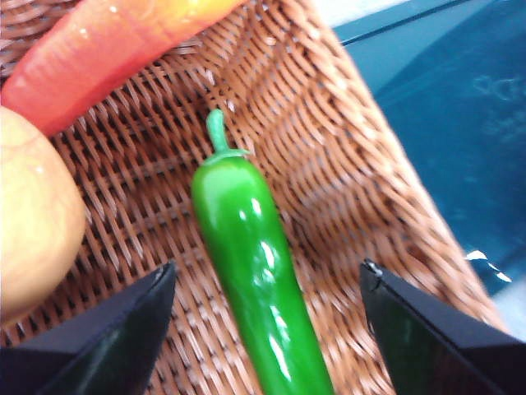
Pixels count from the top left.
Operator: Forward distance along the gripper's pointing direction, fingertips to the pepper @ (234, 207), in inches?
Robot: around 0.7 inches
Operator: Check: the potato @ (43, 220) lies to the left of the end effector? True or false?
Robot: true
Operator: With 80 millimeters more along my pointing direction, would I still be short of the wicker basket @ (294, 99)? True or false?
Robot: false
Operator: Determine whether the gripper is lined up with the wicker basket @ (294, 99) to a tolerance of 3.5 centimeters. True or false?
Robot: false
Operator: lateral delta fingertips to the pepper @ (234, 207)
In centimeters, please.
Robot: left by 1.3 centimeters
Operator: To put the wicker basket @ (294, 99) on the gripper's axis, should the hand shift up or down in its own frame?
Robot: up
